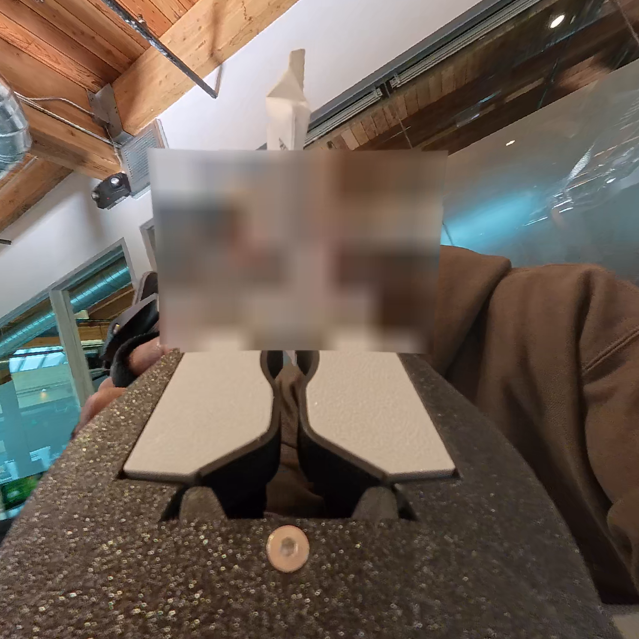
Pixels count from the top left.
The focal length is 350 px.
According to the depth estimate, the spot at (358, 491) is 6.9 centimetres from the camera.
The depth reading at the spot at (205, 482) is 6.2 centimetres.
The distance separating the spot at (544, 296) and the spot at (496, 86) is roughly 253.0 centimetres.
